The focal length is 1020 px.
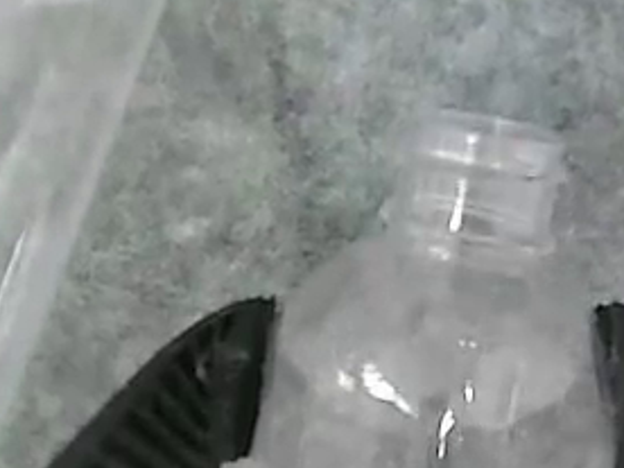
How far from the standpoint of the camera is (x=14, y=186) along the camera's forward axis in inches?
5.29

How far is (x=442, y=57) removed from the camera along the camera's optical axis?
129mm

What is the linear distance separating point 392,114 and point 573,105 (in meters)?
0.024

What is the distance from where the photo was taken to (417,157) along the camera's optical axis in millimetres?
132

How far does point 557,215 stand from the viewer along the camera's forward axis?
0.134m

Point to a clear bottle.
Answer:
(442, 306)

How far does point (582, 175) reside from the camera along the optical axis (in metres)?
0.134

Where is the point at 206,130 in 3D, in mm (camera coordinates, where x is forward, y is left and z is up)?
(132, 13, 13)

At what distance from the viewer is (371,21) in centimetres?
12.8

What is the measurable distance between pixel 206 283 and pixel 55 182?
23mm

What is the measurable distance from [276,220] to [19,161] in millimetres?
32

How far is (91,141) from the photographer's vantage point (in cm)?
13.2

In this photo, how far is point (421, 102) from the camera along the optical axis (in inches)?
5.17

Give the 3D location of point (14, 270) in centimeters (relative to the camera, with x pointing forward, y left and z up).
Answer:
(13.8, 3.7, -0.4)
